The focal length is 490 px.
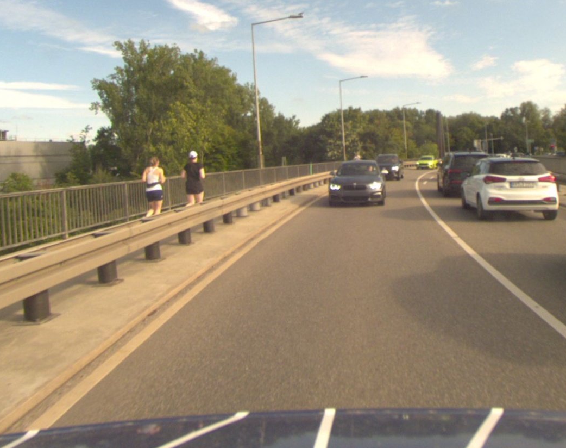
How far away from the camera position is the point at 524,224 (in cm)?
1109

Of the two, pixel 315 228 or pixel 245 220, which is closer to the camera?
pixel 315 228

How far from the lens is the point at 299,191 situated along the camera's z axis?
66.2 ft

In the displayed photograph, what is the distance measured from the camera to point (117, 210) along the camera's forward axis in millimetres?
12095

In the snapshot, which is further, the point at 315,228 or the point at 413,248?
the point at 315,228

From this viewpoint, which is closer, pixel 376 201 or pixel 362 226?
pixel 362 226

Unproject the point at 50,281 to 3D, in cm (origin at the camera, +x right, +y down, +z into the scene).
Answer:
(-194, 46, 453)

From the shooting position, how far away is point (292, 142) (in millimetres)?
78888

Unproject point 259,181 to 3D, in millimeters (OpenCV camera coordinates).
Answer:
(-981, -2093, 24007)

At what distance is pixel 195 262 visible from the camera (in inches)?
316

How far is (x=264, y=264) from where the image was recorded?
8020mm

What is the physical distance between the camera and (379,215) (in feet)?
45.2

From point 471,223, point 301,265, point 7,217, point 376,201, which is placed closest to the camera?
point 301,265

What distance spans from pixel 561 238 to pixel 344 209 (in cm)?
725

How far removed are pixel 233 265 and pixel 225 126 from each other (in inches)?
2841

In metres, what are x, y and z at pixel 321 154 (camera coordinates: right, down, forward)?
(5.85, -10.05, 69.85)

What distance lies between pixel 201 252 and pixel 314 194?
11.6 metres

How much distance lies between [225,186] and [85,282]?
14678 mm

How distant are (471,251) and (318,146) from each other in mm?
61235

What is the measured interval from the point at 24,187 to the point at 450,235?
6169 centimetres

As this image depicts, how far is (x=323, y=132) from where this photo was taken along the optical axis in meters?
74.8

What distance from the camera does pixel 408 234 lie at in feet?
34.3

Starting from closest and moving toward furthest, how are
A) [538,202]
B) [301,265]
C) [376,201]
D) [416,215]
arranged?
[301,265]
[538,202]
[416,215]
[376,201]
